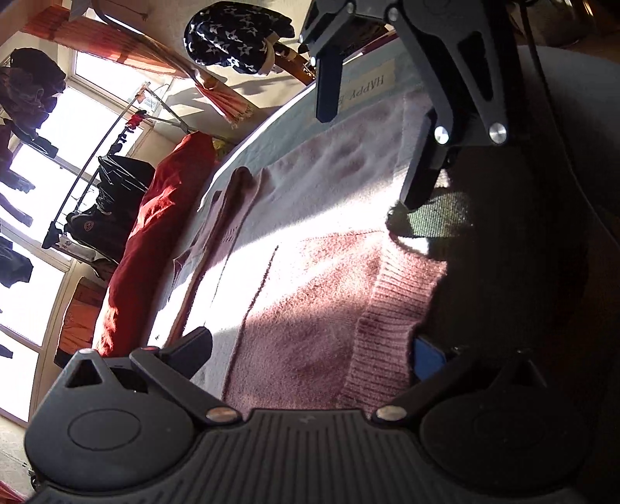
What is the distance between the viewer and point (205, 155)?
94.1 cm

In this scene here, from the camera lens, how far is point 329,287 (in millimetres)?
197

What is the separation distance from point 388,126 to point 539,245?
0.560 ft

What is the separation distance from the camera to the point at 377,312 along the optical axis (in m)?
0.16

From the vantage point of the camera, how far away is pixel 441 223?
16.1cm

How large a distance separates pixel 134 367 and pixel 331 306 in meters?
0.13

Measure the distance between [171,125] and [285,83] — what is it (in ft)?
4.34

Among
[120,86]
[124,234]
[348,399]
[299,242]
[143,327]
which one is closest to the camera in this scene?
[348,399]

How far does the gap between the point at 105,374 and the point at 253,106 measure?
6.962 feet

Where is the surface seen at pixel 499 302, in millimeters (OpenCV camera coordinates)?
(92, 19, 115)

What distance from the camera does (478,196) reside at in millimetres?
149

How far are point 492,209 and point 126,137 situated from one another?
292.7 cm

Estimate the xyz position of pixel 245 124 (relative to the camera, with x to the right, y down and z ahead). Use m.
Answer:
(-0.478, -1.072, 2.051)

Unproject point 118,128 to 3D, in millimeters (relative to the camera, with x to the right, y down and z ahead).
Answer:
(-1748, -1236, 2054)

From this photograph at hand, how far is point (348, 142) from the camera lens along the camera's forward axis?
0.880 ft

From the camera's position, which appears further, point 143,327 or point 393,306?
point 143,327

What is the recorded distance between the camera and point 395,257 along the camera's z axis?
166 millimetres

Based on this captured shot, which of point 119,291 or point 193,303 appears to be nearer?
point 193,303

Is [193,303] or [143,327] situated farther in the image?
[143,327]

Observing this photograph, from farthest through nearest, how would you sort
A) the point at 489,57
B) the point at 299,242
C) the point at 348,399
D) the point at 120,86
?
the point at 120,86 > the point at 299,242 > the point at 348,399 > the point at 489,57

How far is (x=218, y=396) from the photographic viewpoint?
23.4 cm

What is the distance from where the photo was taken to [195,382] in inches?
11.21

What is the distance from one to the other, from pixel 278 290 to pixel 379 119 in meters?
0.18
